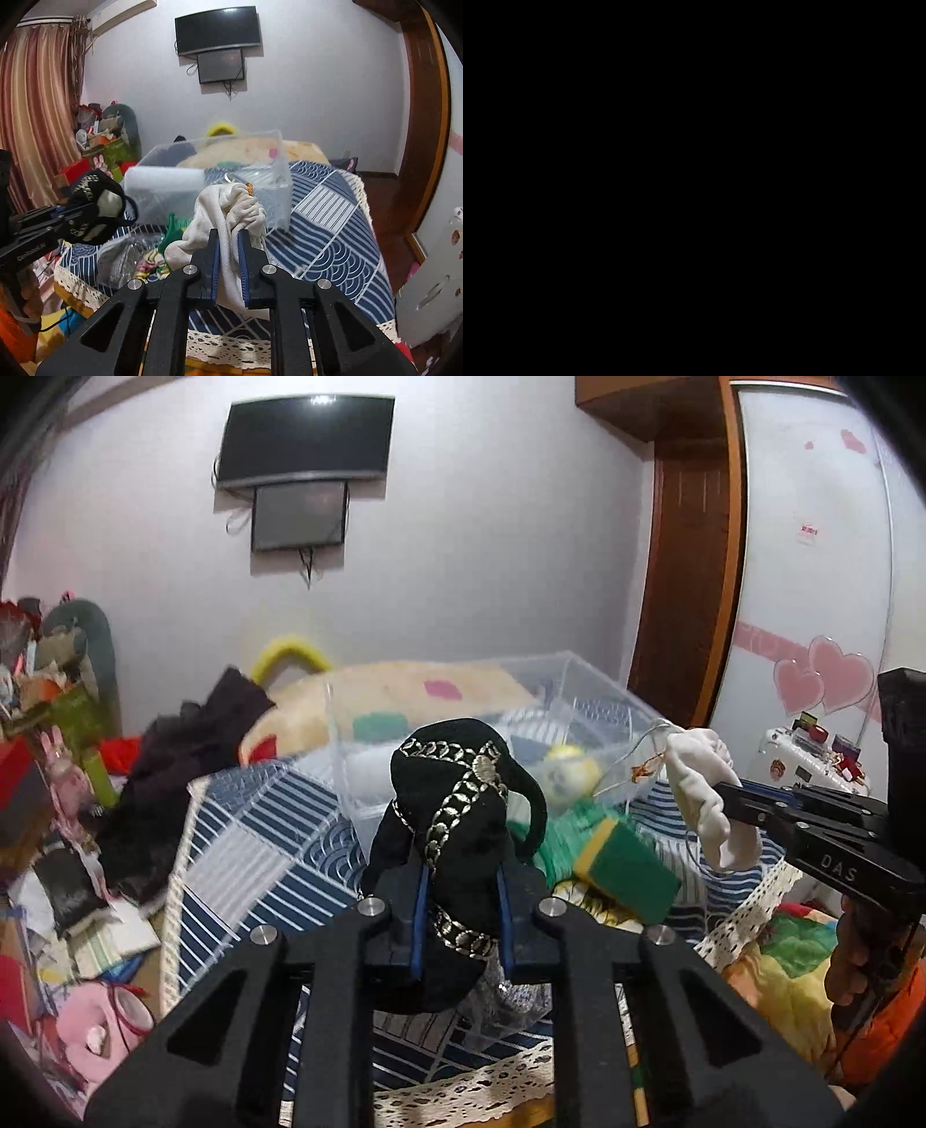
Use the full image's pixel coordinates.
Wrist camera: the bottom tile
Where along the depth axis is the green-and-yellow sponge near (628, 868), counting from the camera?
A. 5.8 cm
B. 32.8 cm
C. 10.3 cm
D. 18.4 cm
D
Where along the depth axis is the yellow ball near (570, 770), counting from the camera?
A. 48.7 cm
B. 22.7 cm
B
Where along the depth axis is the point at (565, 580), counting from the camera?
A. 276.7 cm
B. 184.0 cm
B
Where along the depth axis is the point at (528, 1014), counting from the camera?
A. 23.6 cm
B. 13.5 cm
B
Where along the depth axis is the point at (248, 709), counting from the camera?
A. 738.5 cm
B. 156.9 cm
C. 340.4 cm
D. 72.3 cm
D
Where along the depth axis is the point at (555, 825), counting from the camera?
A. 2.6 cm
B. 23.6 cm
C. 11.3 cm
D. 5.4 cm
B
